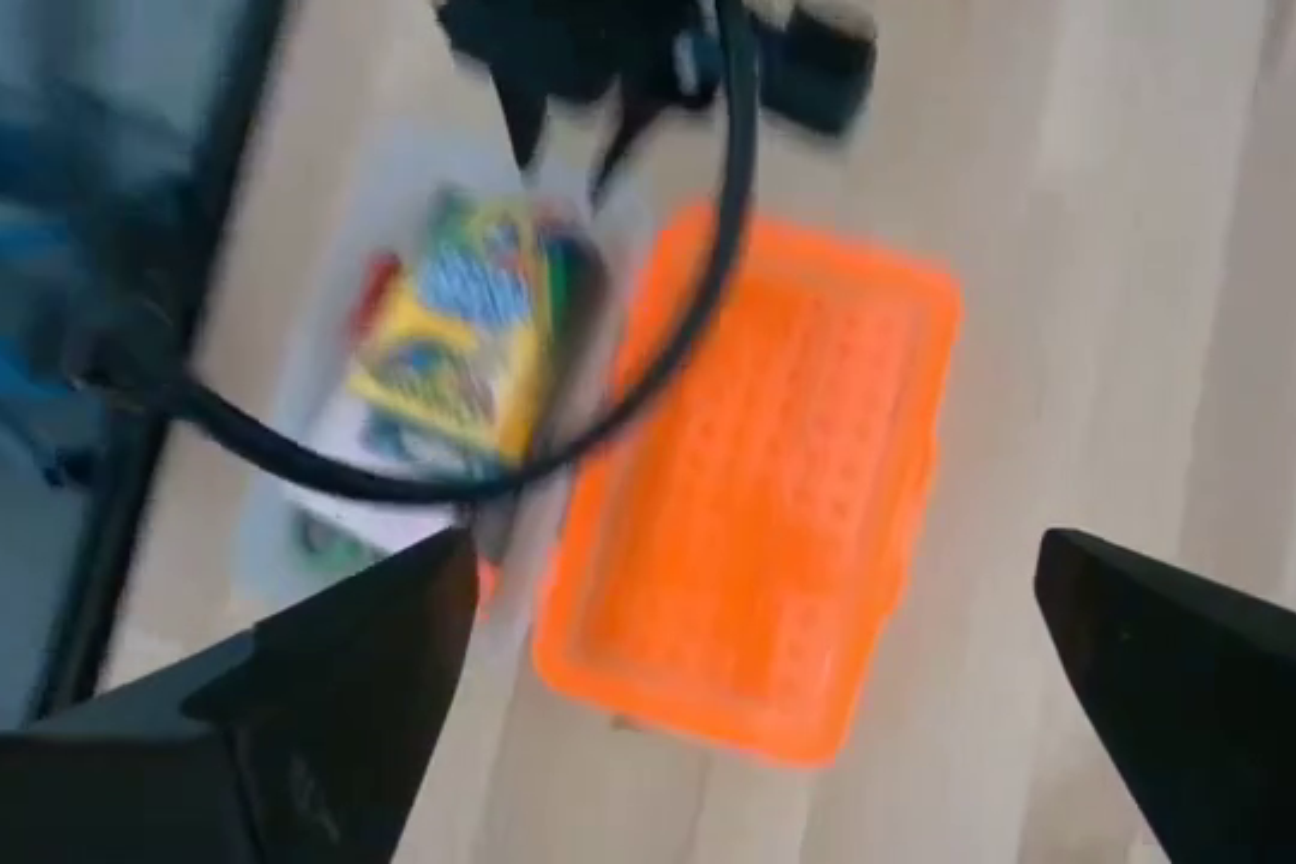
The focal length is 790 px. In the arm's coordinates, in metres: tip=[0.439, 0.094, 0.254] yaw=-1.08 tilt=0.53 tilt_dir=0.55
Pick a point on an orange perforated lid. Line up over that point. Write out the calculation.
Orange perforated lid: at (733, 562)
Spot straight below the gripper: (722, 567)
Offset right in the image ≈ 0.005 m
Offset up in the image ≈ 0.002 m
Image right, in the arm's axes = (cos(yaw), sin(yaw)) = (cos(-1.08), sin(-1.08)) = (0.471, -0.882)
Image up, in the arm's axes = (-sin(yaw), cos(yaw)) = (0.882, 0.471)
Move = offset right × image right + offset up × image up = 0.005 × (0.471, -0.882) + 0.002 × (0.882, 0.471) = (0.004, -0.003) m
Target = tip + move = (0.439, 0.094) + (0.004, -0.003) = (0.443, 0.091) m
Distance to move = √(0.004² + (-0.003)²) = 0.005 m
Lined up before moving (within 0.02 m)? 0.005 < 0.02, so yes
